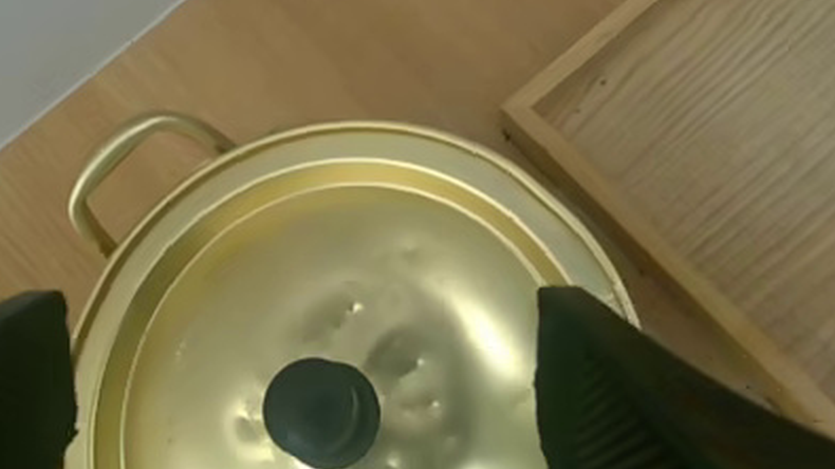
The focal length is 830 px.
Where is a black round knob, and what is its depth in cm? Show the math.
Position in the image: (320, 408)
Endpoints: (292, 456), (352, 366)
Apparent span = √((352 − 292)² + (456 − 366)²) = 108 px
Physical span ≈ 2.6 cm
Distance = focal length × physical span / apparent span = 830 × 2.6 / 108 = 20.0 cm
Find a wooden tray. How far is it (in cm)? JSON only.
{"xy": [808, 119], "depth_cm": 29.6}
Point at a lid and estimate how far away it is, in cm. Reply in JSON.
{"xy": [305, 451], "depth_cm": 20.0}
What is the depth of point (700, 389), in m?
0.08
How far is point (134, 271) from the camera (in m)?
0.25
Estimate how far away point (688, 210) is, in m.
0.29
